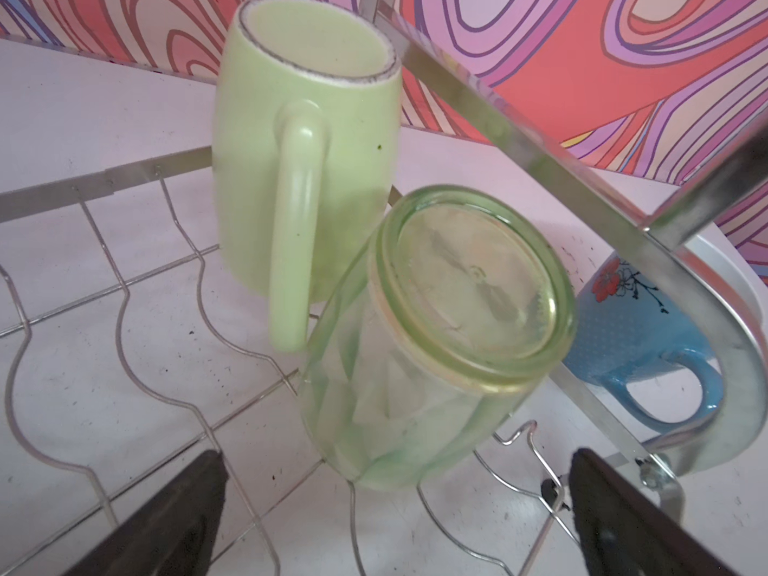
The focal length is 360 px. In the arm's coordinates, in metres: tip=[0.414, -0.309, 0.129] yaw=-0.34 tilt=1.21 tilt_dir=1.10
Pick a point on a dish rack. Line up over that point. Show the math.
Dish rack: at (648, 238)
Spot straight below the gripper: (315, 538)
Gap right in the picture ≈ 0.077 m
Gap up in the picture ≈ 0.064 m
Picture right, in the arm's axes = (cos(yaw), sin(yaw)) = (cos(-0.34), sin(-0.34)) = (0.943, -0.333)
Picture up, in the arm's axes = (-sin(yaw), cos(yaw)) = (0.333, 0.943)
Move = gap right × picture right + gap up × picture up = 0.077 × (0.943, -0.333) + 0.064 × (0.333, 0.943) = (0.094, 0.035) m
New position = tip + move = (0.414, -0.309) + (0.094, 0.035) = (0.508, -0.274) m
Distance to move = √(0.094² + 0.035²) = 0.100 m
Lined up already (within 0.02 m)? 0.100 ≥ 0.02, so no
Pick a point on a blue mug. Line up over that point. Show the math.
Blue mug: at (637, 337)
Spot straight below the gripper: (315, 538)
Gap right in the picture ≈ 0.167 m
Gap up in the picture ≈ 0.090 m
Picture right, in the arm's axes = (cos(yaw), sin(yaw)) = (cos(-0.34), sin(-0.34)) = (0.943, -0.333)
Picture up, in the arm's axes = (-sin(yaw), cos(yaw)) = (0.333, 0.943)
Move = gap right × picture right + gap up × picture up = 0.167 × (0.943, -0.333) + 0.090 × (0.333, 0.943) = (0.187, 0.029) m
New position = tip + move = (0.414, -0.309) + (0.187, 0.029) = (0.601, -0.280) m
Distance to move = √(0.187² + 0.029²) = 0.189 m
Lined up already (within 0.02 m)? 0.189 ≥ 0.02, so no
